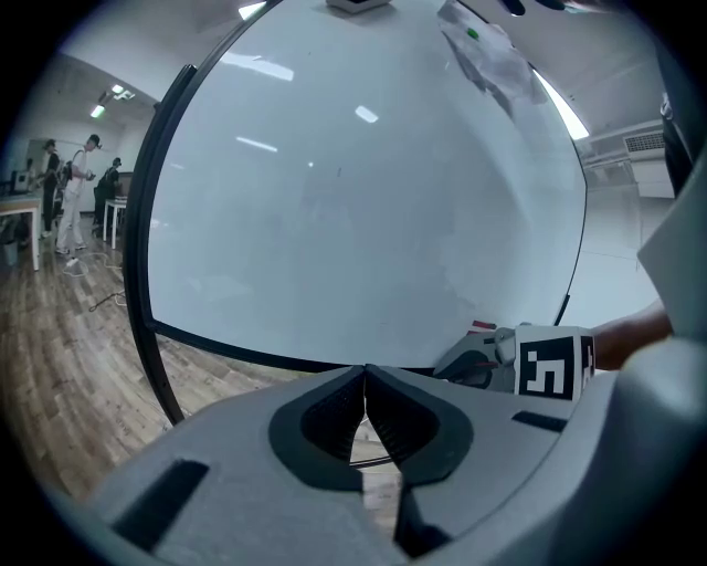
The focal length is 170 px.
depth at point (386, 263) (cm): 18.0
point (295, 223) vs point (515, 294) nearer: point (295, 223)
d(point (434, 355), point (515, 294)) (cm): 22.1
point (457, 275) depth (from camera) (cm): 21.2
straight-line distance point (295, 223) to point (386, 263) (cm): 10.1
